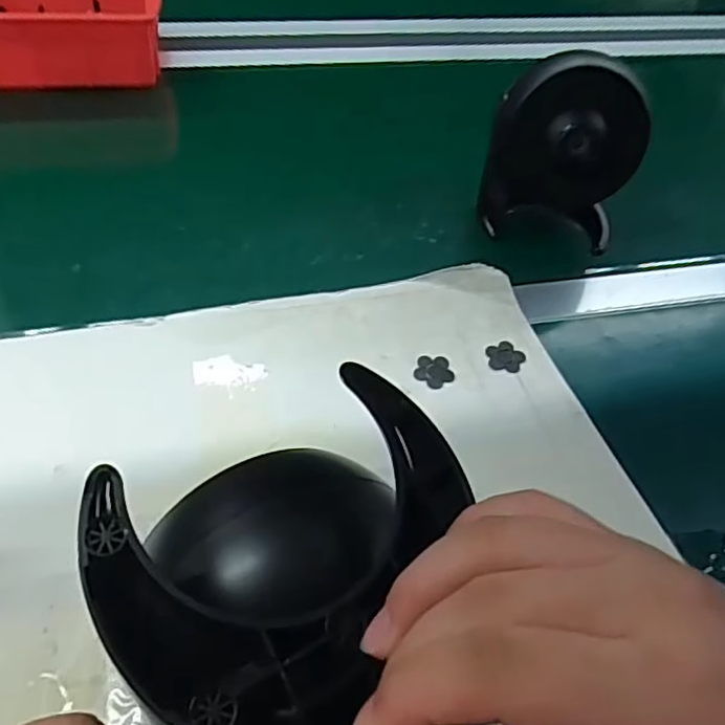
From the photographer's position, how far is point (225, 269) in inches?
19.40

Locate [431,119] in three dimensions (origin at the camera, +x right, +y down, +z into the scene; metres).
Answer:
(0.074, -0.261, 0.706)

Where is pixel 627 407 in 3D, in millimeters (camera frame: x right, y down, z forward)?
(172, 29, 427)

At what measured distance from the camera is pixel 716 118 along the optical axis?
1354 millimetres

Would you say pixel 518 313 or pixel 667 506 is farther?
pixel 518 313

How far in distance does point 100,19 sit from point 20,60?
83 mm

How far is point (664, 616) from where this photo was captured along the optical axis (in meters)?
0.14

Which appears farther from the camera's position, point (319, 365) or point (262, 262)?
point (262, 262)

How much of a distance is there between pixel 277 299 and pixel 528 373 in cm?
18.2

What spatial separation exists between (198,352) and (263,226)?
0.496 ft

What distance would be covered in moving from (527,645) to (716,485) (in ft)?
1.04

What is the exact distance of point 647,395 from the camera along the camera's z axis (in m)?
0.43

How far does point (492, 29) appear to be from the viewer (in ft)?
3.05

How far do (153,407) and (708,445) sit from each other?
0.34 meters

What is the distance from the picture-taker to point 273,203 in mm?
548

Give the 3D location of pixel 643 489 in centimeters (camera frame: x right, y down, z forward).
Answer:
(16.3, 7.4, 38.1)

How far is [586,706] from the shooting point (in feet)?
0.41

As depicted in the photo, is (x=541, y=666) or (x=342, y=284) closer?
(x=541, y=666)

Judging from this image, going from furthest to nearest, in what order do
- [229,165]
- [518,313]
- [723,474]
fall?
[229,165], [518,313], [723,474]

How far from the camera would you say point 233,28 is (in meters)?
0.81

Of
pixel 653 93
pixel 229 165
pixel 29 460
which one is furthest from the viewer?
pixel 653 93

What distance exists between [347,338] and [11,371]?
20.9cm

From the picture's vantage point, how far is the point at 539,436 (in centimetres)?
40.3
